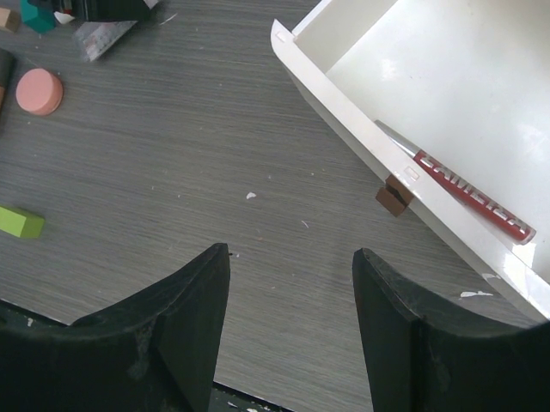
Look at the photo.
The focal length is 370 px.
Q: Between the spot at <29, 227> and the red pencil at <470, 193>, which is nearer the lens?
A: the red pencil at <470, 193>
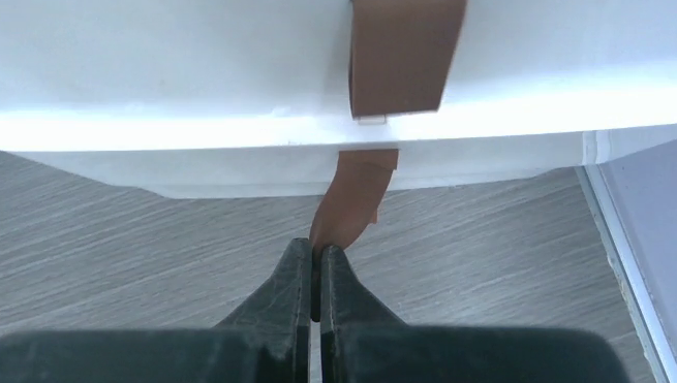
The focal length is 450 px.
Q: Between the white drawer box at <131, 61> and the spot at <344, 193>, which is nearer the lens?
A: the white drawer box at <131, 61>
